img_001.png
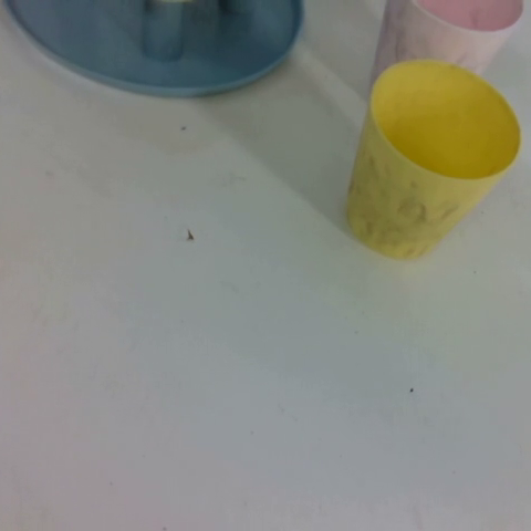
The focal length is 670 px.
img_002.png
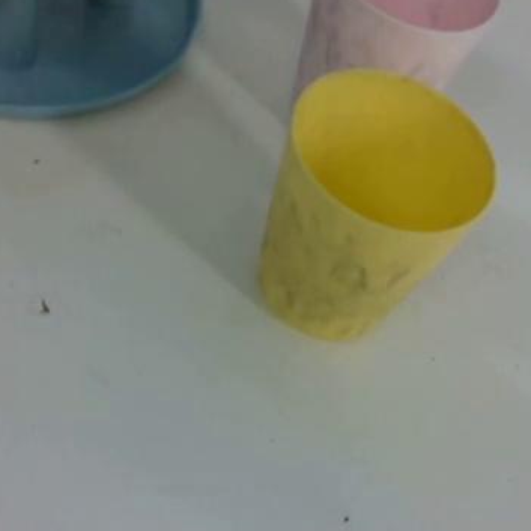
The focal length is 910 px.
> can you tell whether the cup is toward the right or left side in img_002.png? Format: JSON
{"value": "right"}
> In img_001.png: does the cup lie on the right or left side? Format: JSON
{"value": "right"}
